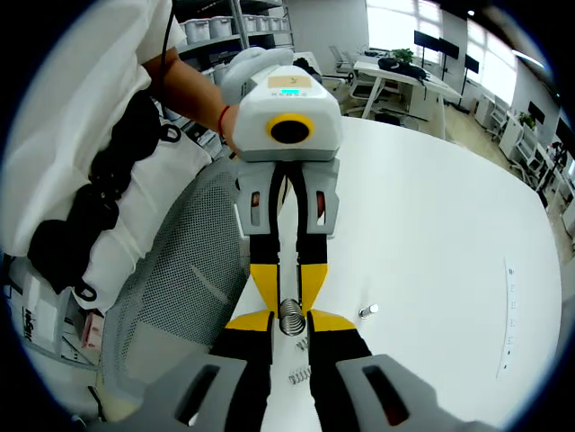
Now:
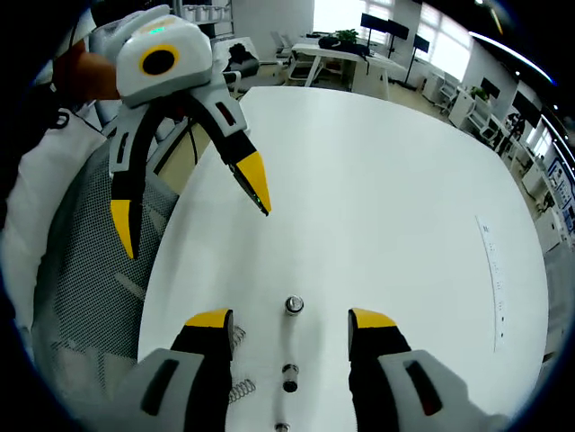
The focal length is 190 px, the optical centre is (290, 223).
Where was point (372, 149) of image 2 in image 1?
[431, 195]
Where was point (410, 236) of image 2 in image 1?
[449, 272]
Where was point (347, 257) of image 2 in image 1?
[404, 283]
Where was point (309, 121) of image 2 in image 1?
[383, 161]
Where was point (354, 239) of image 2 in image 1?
[411, 271]
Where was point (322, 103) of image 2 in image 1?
[392, 143]
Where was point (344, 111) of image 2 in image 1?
[411, 152]
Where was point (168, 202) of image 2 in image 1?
hidden
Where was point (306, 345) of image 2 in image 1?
hidden
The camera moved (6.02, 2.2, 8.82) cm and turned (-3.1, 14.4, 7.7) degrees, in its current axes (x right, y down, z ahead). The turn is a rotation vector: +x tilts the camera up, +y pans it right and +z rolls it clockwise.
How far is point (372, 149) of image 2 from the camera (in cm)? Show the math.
In image 1: (431, 195)
Lens distortion: too large to triangulate
Depth ≈ 33.7 cm
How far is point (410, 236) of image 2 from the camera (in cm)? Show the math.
In image 1: (449, 272)
Lens distortion: too large to triangulate
Depth ≈ 24.0 cm
